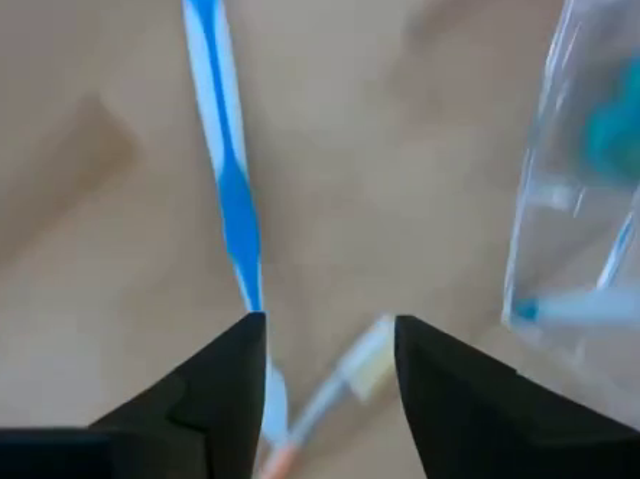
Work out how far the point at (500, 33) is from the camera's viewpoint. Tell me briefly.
Relative to the camera, the point at (500, 33) sits at a depth of 17.4 cm.
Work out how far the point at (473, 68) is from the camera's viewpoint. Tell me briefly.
Relative to the camera, the point at (473, 68) sits at a depth of 17.5 cm.
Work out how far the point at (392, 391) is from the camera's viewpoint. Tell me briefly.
Relative to the camera, the point at (392, 391) sits at a depth of 20.3 cm.
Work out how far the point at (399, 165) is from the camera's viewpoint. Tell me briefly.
Relative to the camera, the point at (399, 165) sits at a depth of 17.7 cm.
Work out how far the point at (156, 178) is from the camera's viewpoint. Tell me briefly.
Relative to the camera, the point at (156, 178) sits at a depth of 15.8 cm.
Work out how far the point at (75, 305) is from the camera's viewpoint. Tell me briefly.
Relative to the camera, the point at (75, 305) sits at a depth of 16.2 cm.
